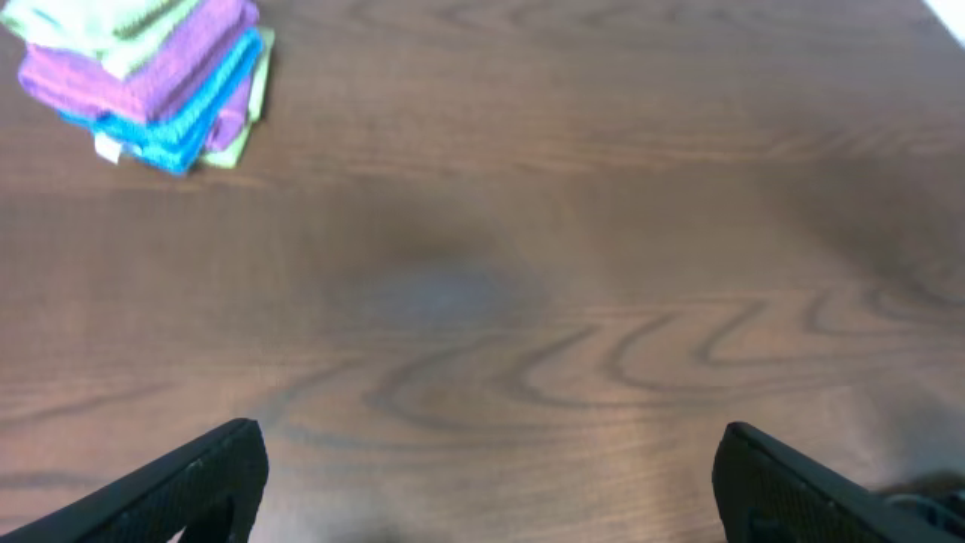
the blue cloth at (166,142) side relative to gripper (left/right): Left.
the small pale tag at (109,148) lateral offset from jaws: Left: 30 centimeters.
the blue cloth at (166,142) along-axis offset from the fingertips: 34 centimeters.
